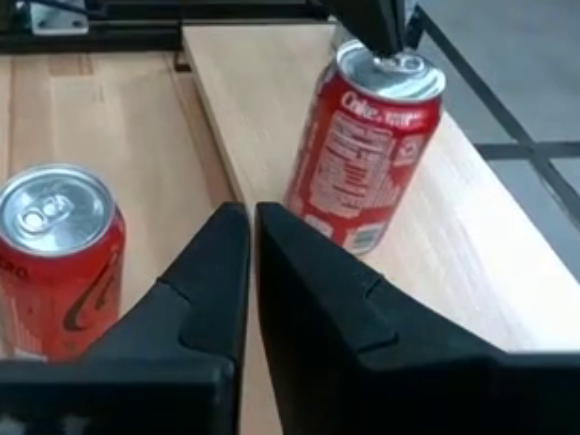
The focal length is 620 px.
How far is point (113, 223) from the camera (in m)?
0.279
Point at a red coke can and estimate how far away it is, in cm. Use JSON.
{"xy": [377, 106], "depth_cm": 29.3}
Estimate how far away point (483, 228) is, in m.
0.410
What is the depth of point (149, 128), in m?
0.509
